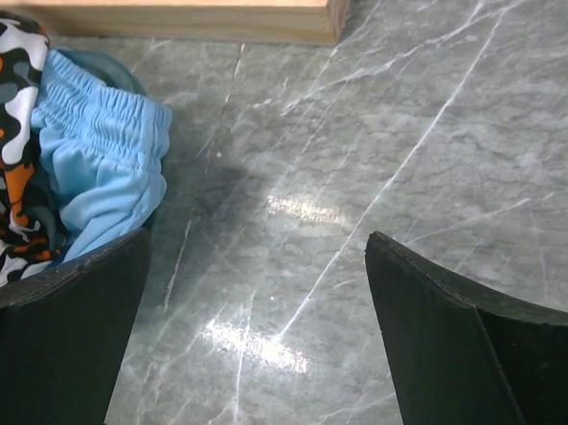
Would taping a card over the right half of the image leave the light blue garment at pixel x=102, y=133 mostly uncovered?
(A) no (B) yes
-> (B) yes
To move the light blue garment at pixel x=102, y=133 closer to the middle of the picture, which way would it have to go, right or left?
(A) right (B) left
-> (A) right
